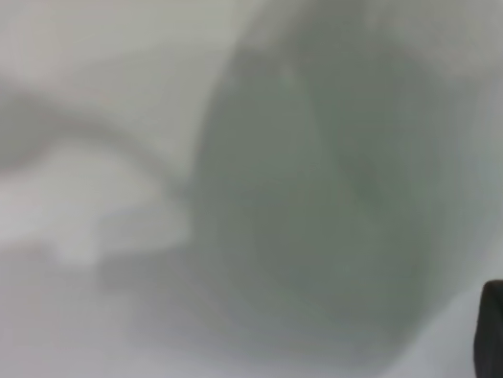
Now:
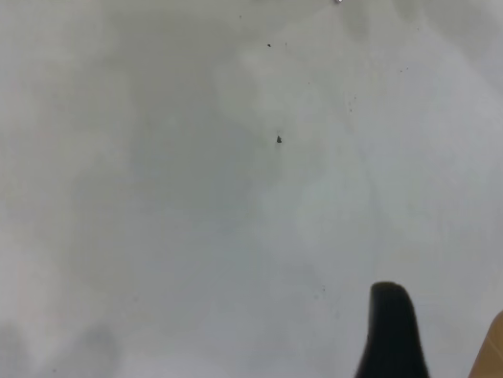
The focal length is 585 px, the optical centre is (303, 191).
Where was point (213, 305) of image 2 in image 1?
[462, 247]
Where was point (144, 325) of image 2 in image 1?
[393, 249]
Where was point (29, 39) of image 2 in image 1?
out of view
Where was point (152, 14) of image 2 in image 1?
out of view
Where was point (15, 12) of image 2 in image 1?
out of view
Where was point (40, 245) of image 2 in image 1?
[316, 107]
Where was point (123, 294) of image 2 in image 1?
[382, 202]
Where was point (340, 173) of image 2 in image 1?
out of view
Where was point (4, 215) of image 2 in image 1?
[288, 53]
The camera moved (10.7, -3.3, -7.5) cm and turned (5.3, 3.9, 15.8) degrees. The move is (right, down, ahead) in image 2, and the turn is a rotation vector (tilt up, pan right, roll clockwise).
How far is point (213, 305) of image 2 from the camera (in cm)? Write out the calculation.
Same point in image 1: (462, 247)
Lens distortion: small
Without the rotation = (462, 247) rotated by (-5.3, -3.9, -15.8) degrees = (438, 260)
Shift in x = 438 - 213 = 225 px
Pixels from centre = 438 - 303 = 135 px
Depth = (focal length · move right - pixels from centre · move ahead) / shift = (585 · 10.7 - 135 · (-7.5)) / 225 = (6259.5 - (-1012.5)) / 225 = 7272 / 225 = 32.3 cm
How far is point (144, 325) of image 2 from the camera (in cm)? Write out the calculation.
Same point in image 1: (393, 249)
Lens distortion: small
Without the rotation = (393, 249) rotated by (-5.3, -3.9, -15.8) degrees = (374, 281)
Shift in x = 374 - 144 = 230 px
Pixels from centre = 374 - 303 = 71 px
Depth = (focal length · move right - pixels from centre · move ahead) / shift = (585 · 10.7 - 71 · (-7.5)) / 230 = (6259.5 - (-532.5)) / 230 = 6792 / 230 = 29.5 cm
